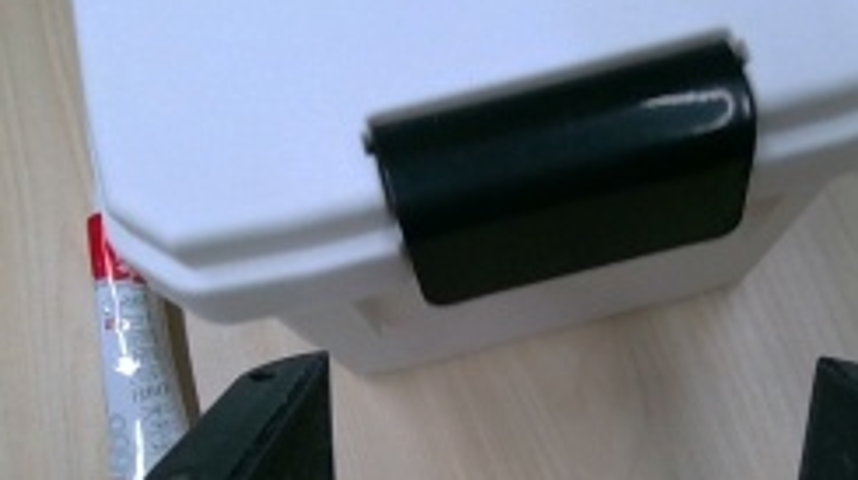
check: width of the black latch located at column 572, row 173 < 3.3 inches?
Options: Yes | No
Yes
What's the range from the camera to the black latch located at column 572, row 173?
Options: 5 inches | 9 inches
5 inches
